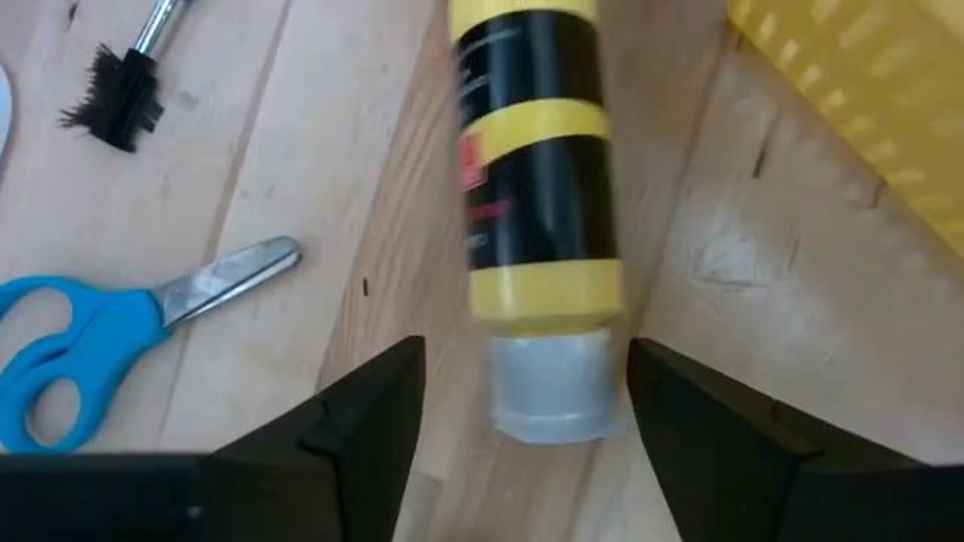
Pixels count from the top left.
**If the camera may only move in a straight line, which of the yellow paint bottle at (x=544, y=261) or the blue scissors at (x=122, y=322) is the shorter trip to bump?**
the yellow paint bottle

**Which way in the image should the yellow paint bottle at (x=544, y=261) be dragged so it ends up nearer the blue scissors, right or left?**
left

**For the blue scissors to have a larger x coordinate than the yellow paint bottle at (x=544, y=261), which way must the x-axis increase across the image: left or right?**
left

**A helper must lay a rope straight from the camera to one object. Which requires the longest rope, the blue scissors or the yellow paint bottle at (x=544, y=261)?**
the blue scissors

